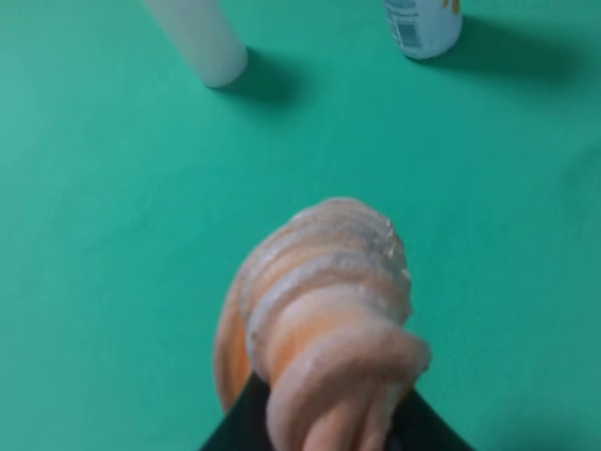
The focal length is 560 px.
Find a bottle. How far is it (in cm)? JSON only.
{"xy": [422, 24], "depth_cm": 41.4}
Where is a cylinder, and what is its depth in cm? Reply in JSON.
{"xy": [198, 38], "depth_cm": 46.9}
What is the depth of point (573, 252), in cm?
32.7
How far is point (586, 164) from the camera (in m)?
0.351
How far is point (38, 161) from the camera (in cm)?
55.9
